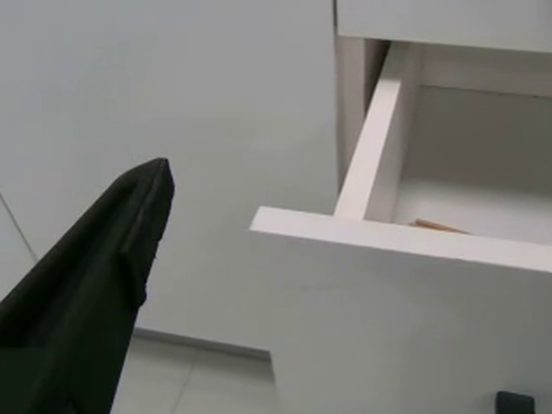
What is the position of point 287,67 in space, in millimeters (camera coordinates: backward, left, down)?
(-449, -10, -109)

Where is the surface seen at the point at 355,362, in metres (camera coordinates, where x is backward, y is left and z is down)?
(-0.332, -0.047, 0.092)

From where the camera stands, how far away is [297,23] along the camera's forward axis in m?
0.423

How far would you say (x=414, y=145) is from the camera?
0.588m

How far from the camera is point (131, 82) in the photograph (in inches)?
19.95

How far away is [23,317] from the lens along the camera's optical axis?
3.55 inches

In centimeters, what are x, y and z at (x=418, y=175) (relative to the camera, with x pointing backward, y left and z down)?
(-55.5, -14.2, -3.1)

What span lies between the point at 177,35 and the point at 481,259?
0.314 metres

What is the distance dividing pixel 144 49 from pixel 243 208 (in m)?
0.169

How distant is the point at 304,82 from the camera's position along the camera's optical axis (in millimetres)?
453

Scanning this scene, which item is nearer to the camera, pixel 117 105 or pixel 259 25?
pixel 259 25

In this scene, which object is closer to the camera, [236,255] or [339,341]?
[339,341]

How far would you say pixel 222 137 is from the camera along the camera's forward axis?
513mm

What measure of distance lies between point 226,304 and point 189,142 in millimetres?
221

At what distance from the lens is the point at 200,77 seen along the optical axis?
481 millimetres

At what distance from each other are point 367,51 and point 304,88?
0.058 metres

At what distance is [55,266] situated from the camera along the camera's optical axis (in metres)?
0.097

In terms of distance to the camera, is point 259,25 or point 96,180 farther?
point 96,180

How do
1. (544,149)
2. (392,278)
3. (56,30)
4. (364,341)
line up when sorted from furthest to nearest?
(544,149) > (56,30) > (364,341) > (392,278)

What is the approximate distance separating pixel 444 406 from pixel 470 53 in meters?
0.424

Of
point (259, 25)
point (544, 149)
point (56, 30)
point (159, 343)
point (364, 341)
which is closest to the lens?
point (364, 341)

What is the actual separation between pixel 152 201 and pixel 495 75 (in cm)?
59.6

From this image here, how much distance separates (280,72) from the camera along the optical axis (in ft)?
1.491
